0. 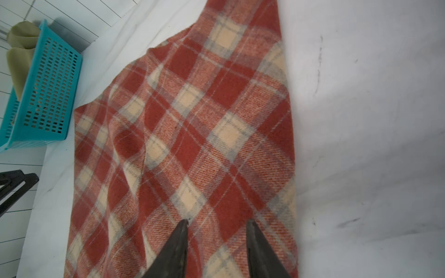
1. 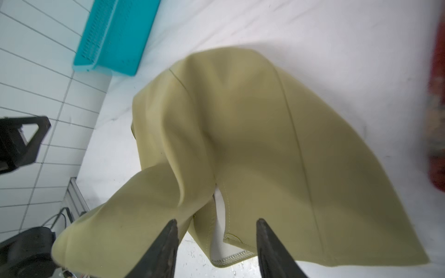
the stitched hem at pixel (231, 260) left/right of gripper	right
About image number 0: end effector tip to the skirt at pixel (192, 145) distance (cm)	11.6
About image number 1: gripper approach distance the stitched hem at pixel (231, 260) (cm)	5.6
